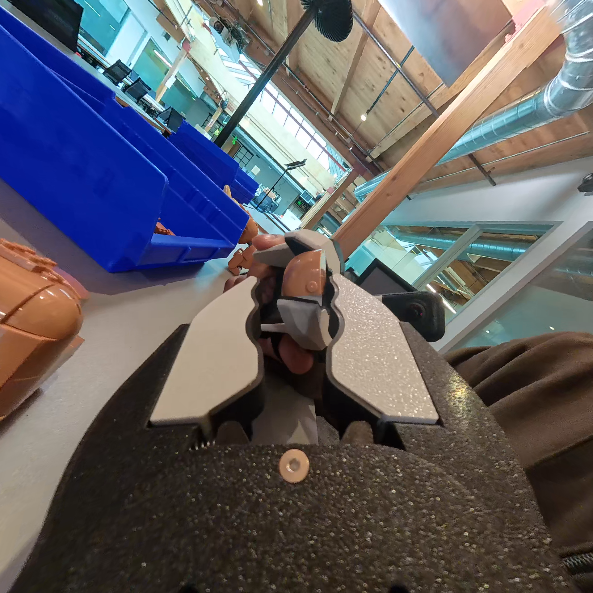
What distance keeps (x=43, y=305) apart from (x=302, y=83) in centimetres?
650.5

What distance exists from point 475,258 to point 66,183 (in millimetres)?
5019

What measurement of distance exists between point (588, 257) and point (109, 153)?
277.0 centimetres

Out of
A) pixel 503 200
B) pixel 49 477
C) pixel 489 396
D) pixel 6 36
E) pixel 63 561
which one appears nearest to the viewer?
pixel 63 561

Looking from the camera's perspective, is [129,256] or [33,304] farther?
[129,256]

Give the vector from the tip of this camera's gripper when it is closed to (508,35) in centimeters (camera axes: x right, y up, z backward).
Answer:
(140.8, 172.4, -150.7)

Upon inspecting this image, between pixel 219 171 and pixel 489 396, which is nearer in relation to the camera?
pixel 489 396

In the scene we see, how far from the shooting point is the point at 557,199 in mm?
2205

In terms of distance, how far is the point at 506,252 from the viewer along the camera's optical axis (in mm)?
3270

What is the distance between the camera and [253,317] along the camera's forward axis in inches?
3.84

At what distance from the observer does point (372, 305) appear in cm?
10.2

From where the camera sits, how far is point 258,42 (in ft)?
16.20

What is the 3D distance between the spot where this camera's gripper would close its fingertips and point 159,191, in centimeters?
13.4

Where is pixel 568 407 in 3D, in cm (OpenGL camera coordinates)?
(24.9, -10.2, -22.7)

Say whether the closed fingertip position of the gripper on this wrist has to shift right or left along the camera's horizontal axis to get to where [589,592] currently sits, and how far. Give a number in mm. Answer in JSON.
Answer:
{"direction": "right", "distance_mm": 161}

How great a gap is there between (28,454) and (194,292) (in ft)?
0.69

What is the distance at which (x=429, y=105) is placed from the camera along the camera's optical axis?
296.9 cm

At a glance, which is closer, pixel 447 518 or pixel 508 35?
pixel 447 518

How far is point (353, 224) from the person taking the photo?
1.79 m

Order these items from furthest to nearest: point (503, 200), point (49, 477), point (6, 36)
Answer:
point (503, 200) → point (6, 36) → point (49, 477)

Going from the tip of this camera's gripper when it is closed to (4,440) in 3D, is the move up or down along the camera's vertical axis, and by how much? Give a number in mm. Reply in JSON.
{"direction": "down", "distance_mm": 68}

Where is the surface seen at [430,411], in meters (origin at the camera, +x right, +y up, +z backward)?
(0.034, -0.029, -0.064)

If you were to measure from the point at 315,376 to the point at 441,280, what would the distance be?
16.223 ft

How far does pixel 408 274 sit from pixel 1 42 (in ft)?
13.19

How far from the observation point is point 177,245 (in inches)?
9.67

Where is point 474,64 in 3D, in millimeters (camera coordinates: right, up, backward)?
(1642, 2137, -2294)

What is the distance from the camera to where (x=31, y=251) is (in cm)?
10.5
